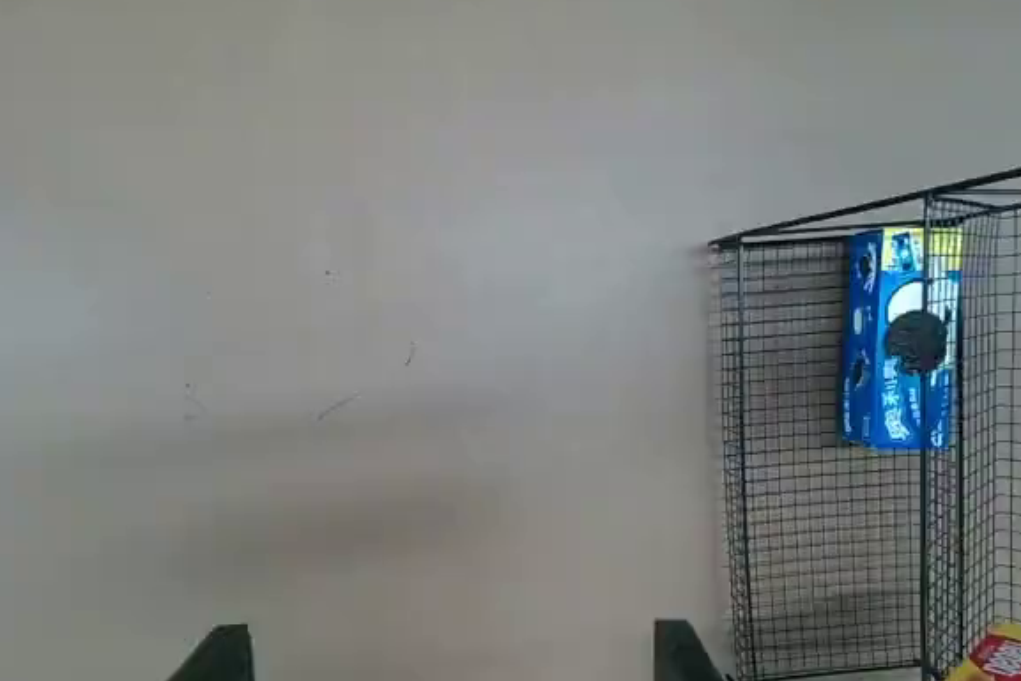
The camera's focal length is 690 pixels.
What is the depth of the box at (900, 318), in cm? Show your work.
Physical size ~ 17.0 cm
Endpoints: (893, 448), (906, 229)
Size in pixels = sqrt((906 - 893)**2 + (448 - 229)**2) = 219 px
Depth = focal length * physical size / size in pixels = 690 * 17.0 / 219 = 53.6 cm
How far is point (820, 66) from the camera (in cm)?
56.6
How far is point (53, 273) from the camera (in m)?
0.57
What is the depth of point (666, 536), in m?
0.61
